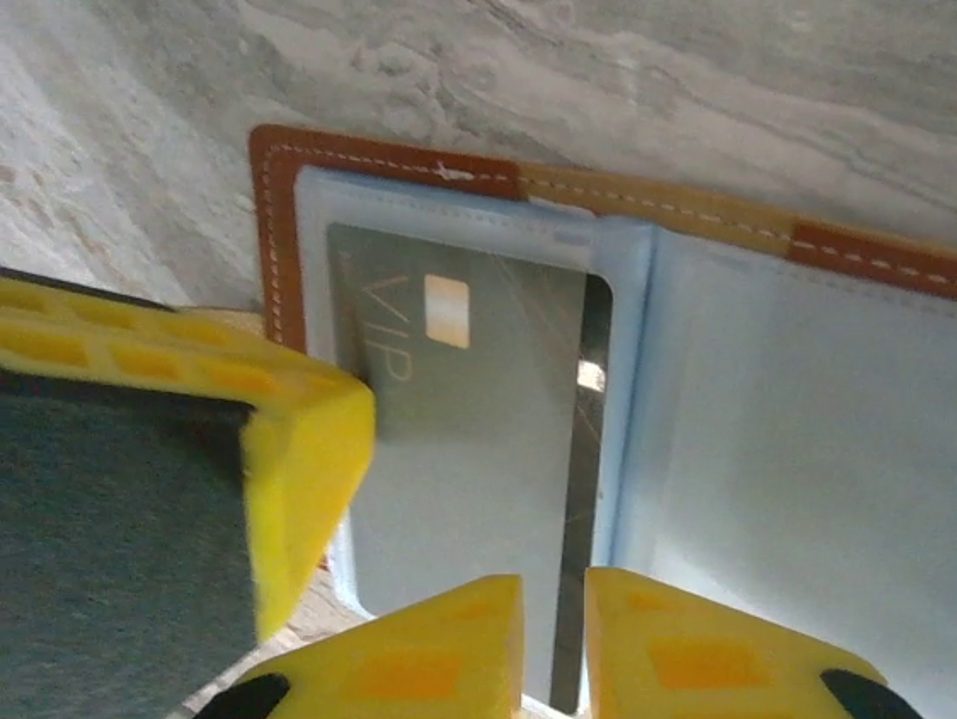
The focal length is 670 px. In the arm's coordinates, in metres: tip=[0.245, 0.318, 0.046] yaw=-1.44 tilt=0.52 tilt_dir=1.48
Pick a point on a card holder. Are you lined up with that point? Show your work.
Card holder: pixel (845, 442)
Going straight down, the gripper lands at: (607, 534)
Error right in the picture: about 0.032 m
Error up in the picture: about 0.021 m
Picture right, in the arm's axes = (cos(yaw), sin(yaw)) = (cos(-1.44), sin(-1.44)) = (0.130, -0.991)
Picture up, in the arm's axes = (-sin(yaw), cos(yaw)) = (0.991, 0.130)
Move = error right * picture right + error up * picture up = 0.032 * (0.130, -0.991) + 0.021 * (0.991, 0.130) = (0.025, -0.029) m
New position = tip + move = (0.245, 0.318) + (0.025, -0.029) = (0.270, 0.289) m
Length of the move = sqrt(0.025^2 + (-0.029)^2) = 0.038 m
Lined up (within 0.02 m)? 0.038 >= 0.02, so no
